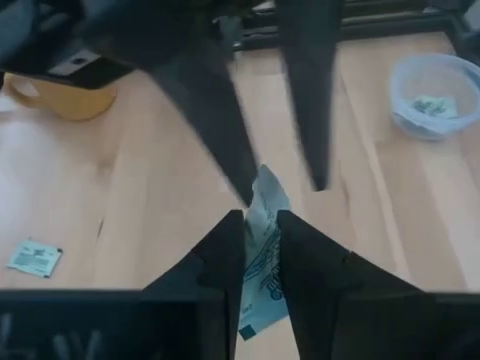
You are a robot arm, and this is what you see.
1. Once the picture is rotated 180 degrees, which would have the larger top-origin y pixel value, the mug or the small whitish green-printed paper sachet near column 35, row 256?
the mug
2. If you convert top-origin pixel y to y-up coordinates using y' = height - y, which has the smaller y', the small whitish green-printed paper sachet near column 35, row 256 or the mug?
the small whitish green-printed paper sachet
